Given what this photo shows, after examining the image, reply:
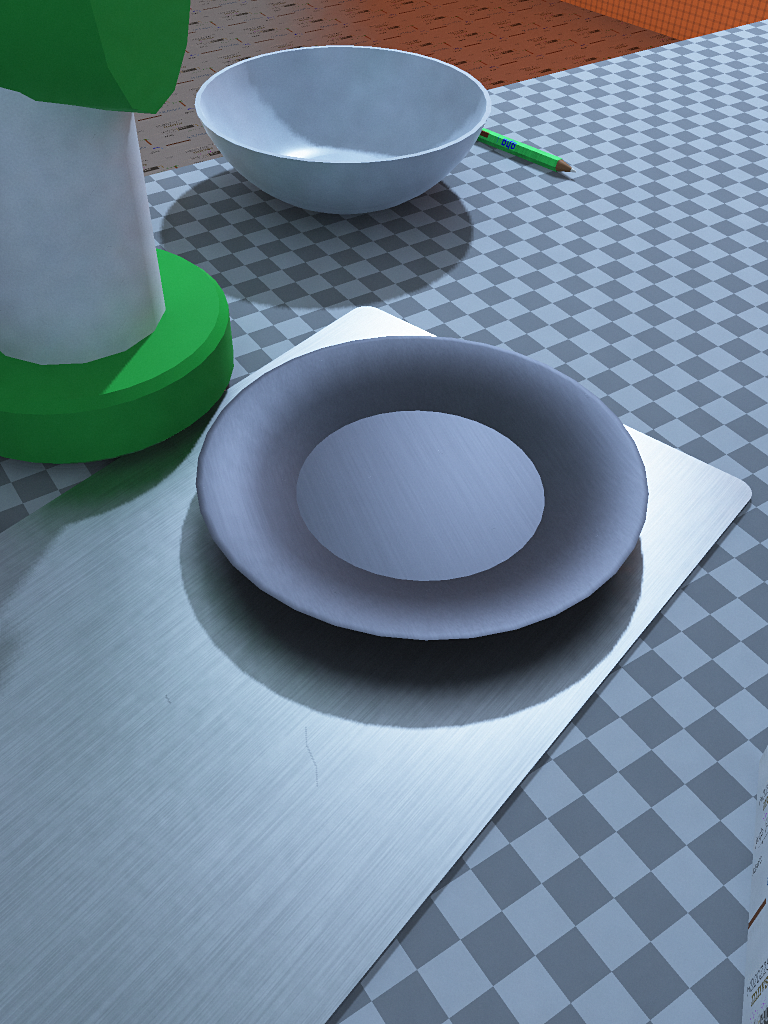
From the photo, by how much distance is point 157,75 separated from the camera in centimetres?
36.1

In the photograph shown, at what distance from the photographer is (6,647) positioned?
0.354 meters

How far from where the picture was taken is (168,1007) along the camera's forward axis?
267 millimetres

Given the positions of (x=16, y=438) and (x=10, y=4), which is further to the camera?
(x=16, y=438)

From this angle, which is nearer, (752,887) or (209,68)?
(752,887)

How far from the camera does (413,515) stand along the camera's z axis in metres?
0.401

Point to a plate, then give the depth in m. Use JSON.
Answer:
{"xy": [422, 487], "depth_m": 0.413}

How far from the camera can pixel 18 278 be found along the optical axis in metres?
0.390

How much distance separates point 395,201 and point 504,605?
1.025 ft

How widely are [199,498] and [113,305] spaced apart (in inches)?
3.77

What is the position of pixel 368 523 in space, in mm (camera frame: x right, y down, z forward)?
(-6, 5, 397)

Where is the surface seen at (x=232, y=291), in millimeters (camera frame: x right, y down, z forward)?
(-84, -122, 534)

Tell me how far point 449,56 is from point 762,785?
318.3 cm

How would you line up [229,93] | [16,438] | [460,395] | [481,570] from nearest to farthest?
1. [481,570]
2. [16,438]
3. [460,395]
4. [229,93]

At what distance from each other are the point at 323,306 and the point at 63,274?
16.6 centimetres

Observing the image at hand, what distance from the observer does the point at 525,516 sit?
1.318 feet

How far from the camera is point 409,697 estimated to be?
34.1 centimetres

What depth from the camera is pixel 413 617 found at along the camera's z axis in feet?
1.142
